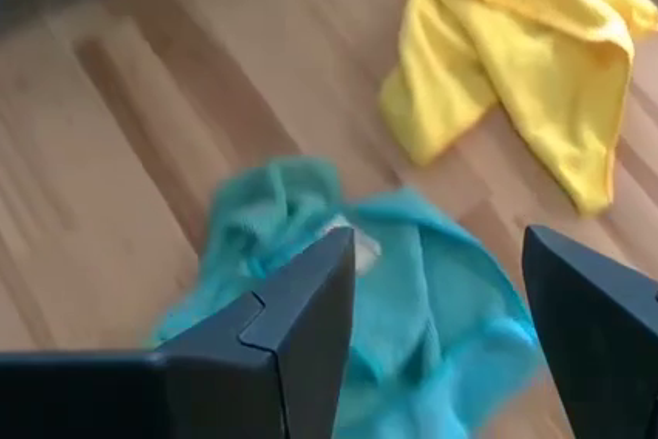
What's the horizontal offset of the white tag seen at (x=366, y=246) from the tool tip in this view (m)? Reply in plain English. The left/right displacement of the white tag seen at (x=366, y=246) relative to the tool tip is 0.031 metres to the left.
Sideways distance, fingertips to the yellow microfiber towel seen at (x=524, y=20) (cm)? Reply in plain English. The left/right displacement of the yellow microfiber towel seen at (x=524, y=20) relative to the tool tip is 7.7 centimetres to the right.
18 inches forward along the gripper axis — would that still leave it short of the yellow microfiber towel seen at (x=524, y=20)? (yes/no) No.
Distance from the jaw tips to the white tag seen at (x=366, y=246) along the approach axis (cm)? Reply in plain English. Looking down the gripper's axis, the fingertips are behind the white tag seen at (x=366, y=246) by 16.3 centimetres.
